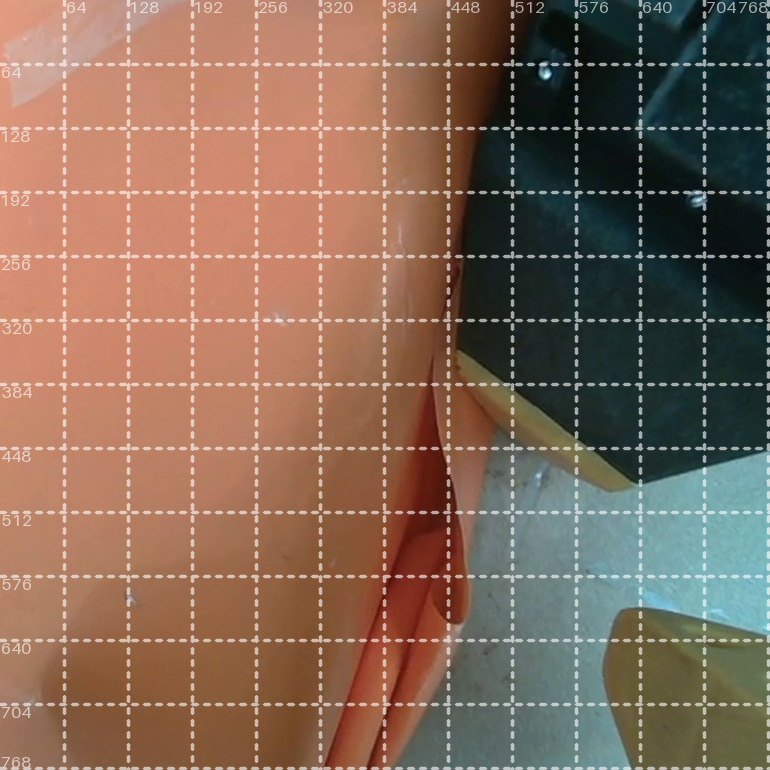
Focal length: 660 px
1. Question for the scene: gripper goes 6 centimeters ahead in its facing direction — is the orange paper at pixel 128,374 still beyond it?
no
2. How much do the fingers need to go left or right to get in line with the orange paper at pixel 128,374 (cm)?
left by 2.7
